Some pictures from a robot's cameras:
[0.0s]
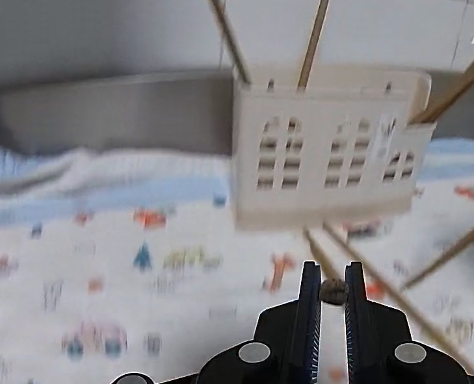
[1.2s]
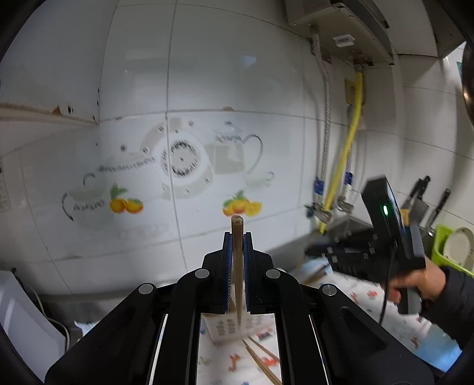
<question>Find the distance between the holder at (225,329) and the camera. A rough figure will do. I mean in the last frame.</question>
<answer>The camera is 29 centimeters from the holder at (225,329).</answer>
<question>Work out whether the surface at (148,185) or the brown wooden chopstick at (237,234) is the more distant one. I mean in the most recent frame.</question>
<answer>It's the surface at (148,185).</answer>
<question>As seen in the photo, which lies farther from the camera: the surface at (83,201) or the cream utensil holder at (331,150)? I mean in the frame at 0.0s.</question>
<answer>The surface at (83,201), it's more distant.</answer>
